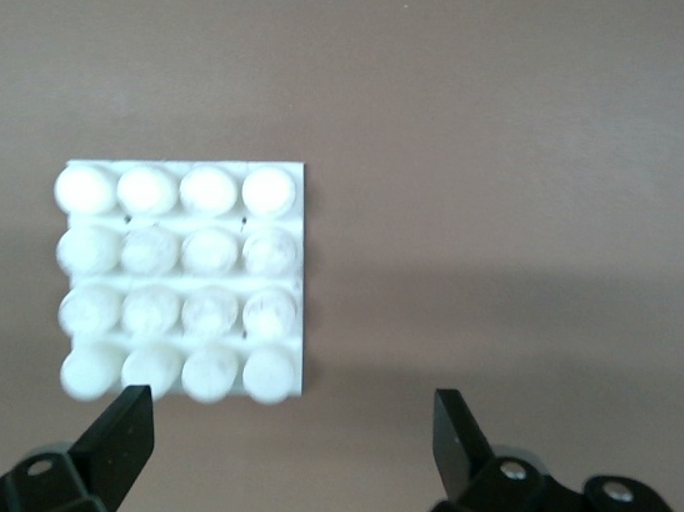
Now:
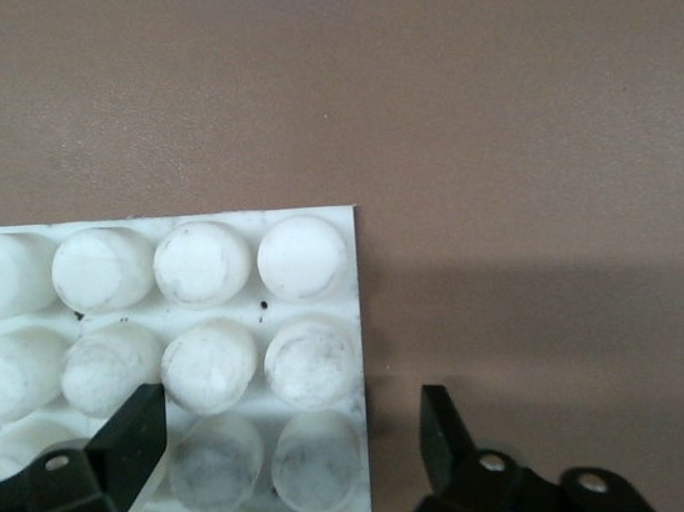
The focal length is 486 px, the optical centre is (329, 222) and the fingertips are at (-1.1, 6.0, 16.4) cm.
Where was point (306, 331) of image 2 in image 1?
[268, 234]
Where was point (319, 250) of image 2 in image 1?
[279, 187]
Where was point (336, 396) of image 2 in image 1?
[283, 272]
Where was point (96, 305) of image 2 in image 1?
[143, 212]
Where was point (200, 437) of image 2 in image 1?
[202, 293]
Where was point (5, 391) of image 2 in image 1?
[85, 257]
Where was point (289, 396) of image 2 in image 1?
[255, 271]
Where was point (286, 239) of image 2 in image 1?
[261, 179]
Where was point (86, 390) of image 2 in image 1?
[136, 260]
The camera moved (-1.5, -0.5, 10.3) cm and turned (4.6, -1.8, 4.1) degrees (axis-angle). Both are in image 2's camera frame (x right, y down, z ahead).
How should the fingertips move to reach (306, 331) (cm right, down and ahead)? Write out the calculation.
Same point in image 1: (268, 234)
Lens distortion: small
With the camera's turn undone = (268, 234) rotated by (-4.6, 1.8, -4.1) degrees = (286, 277)
Shift in y = 277 − 331 = -54 px
Pixels from centre = 277 − 222 = 55 px
Depth = (focal length × move down − pixels from centre × move ahead) / shift = (486 × (-0.5) − 55 × 10.3) / (-54) = (-243 − 566.5) / (-54) = -809.5 / (-54) = 15.0 cm
Right of the camera = (x − centre x) × depth / focal length = (306 − 329) × 15.0 / 486 = -0.7 cm
Down from the camera = (y − centre y) × depth / focal length = (331 − 222) × 15.0 / 486 = 3.4 cm
From the fingertips = (right, down, depth) − fingertips = (-0.7, 3.4, 15.0) − (-1.1, 6.0, 16.4) = (0.4, -2.6, -1.4) cm
Between the fingers? no
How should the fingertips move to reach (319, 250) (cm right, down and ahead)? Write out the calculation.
Same point in image 1: (279, 187)
Lens distortion: small
With the camera's turn undone = (279, 187) rotated by (-4.6, 1.8, -4.1) degrees = (294, 229)
Shift in x = 294 − 319 = -25 px
Pixels from centre = 294 − 329 = -35 px
Depth = (focal length × move right − pixels from centre × move ahead) / shift = (486 × (-1.5) − (-35) × 10.3) / (-25) = (-729 − (-360.5)) / (-25) = -368.5 / (-25) = 14.7 cm
Right of the camera = (x − centre x) × depth / focal length = (319 − 329) × 14.7 / 486 = -0.3 cm
Down from the camera = (y − centre y) × depth / focal length = (250 − 222) × 14.7 / 486 = 0.8 cm
From the fingertips = (right, down, depth) − fingertips = (-0.3, 0.8, 14.7) − (-1.1, 6.0, 16.4) = (0.8, -5.2, -1.7) cm
Between the fingers? no
